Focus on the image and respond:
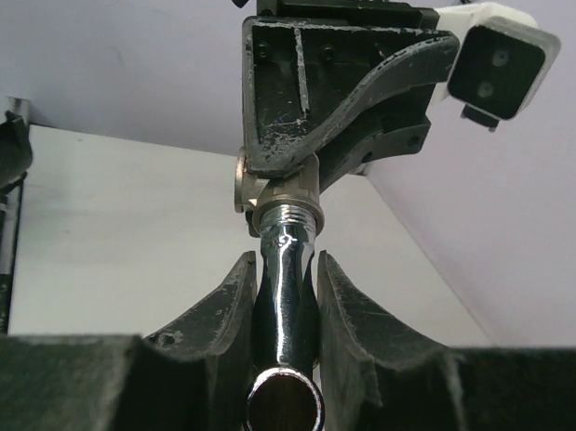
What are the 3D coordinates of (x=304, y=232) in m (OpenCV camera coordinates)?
(0.006, 0.006, 0.135)

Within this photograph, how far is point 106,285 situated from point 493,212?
2.180ft

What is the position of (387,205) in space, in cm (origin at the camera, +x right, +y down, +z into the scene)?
(23.3, -2.3, 93.5)

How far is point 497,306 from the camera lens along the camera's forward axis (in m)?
0.724

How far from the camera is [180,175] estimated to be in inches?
27.03

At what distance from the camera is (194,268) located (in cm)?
54.0

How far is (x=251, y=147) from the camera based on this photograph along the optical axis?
142 mm

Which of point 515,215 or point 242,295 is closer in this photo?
point 242,295

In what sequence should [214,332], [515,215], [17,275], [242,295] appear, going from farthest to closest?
[515,215] → [17,275] → [242,295] → [214,332]

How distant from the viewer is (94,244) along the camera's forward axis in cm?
50.1

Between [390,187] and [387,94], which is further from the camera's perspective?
[390,187]

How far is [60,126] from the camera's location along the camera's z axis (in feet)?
2.327

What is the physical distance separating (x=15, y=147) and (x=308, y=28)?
34.3cm

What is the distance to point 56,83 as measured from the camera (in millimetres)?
658

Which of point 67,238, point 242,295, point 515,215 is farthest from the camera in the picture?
point 515,215

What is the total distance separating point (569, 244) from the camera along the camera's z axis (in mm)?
634

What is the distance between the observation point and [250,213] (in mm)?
155

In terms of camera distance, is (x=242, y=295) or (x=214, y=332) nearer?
(x=214, y=332)

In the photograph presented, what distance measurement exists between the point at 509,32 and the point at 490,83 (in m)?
0.026

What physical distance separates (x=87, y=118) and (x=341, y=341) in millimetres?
763

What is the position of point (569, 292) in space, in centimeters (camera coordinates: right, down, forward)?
(45.1, 12.3, 63.0)

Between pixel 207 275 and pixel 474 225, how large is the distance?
0.530m

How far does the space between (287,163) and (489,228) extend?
0.722 meters
